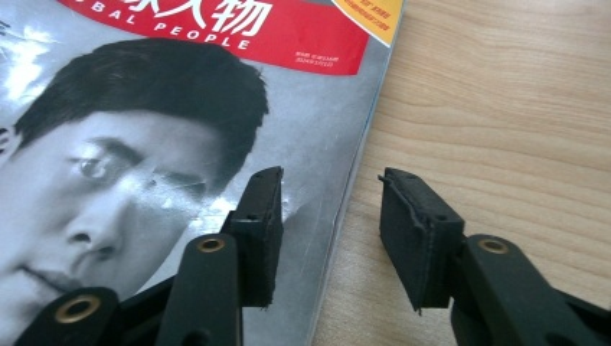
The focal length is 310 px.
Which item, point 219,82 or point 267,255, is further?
point 219,82

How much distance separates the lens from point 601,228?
0.369 feet

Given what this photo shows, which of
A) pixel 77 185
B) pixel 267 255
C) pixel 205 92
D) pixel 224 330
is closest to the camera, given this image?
pixel 224 330

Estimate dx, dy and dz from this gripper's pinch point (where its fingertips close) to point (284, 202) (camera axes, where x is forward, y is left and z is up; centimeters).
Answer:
(0.8, 1.7, -0.5)

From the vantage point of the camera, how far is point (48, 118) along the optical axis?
0.135m

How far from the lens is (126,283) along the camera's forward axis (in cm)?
10.1

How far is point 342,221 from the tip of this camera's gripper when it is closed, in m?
0.013

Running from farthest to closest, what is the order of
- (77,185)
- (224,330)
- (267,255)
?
(77,185)
(267,255)
(224,330)

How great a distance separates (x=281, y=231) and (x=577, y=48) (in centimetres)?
17.0

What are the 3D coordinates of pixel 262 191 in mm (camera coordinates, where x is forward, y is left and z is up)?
(83, 11, -5)

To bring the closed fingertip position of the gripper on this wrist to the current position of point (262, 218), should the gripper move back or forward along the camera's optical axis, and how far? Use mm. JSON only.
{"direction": "back", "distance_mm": 42}

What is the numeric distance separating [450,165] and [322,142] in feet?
0.173

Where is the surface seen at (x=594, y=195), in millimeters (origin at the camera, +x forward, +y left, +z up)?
(118, -110, -9)

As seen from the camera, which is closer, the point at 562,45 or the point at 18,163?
the point at 18,163

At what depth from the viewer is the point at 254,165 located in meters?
0.119

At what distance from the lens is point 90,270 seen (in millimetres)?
107

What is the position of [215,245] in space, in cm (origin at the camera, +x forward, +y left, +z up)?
(6.9, 2.0, -1.6)

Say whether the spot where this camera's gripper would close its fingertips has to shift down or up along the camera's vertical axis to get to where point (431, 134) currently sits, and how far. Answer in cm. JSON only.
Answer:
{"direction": "up", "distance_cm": 2.3}

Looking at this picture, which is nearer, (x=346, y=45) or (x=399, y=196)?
(x=399, y=196)

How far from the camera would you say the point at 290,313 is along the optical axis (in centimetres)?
10.3

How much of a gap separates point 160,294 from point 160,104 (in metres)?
0.103

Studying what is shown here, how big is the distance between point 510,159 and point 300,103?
0.091 m

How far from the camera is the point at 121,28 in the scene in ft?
0.534

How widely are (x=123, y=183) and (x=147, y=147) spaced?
0.058 feet

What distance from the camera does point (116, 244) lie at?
112mm

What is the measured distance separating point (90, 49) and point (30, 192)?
0.079 metres

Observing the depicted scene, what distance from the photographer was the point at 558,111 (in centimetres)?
13.7
